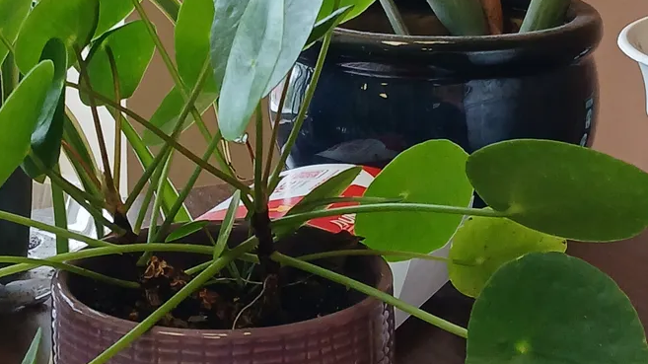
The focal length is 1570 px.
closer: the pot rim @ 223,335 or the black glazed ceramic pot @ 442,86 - The pot rim.
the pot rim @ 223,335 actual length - 138 mm.
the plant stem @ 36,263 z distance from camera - 663 mm.
